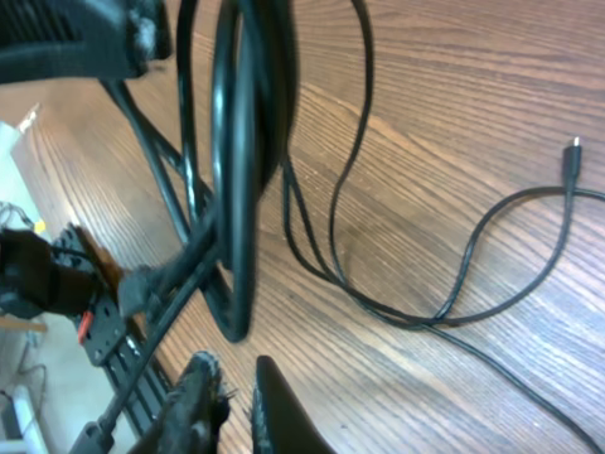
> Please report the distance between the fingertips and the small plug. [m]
0.361
